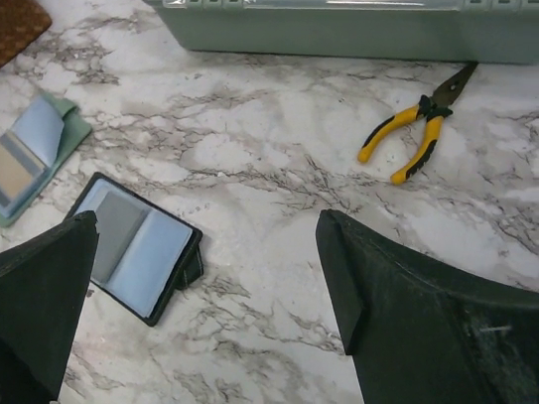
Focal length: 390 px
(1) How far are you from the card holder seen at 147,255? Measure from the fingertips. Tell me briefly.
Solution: 10.5 inches, roughly.
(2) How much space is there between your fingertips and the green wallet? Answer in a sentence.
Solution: The fingertips are 16.1 inches from the green wallet.
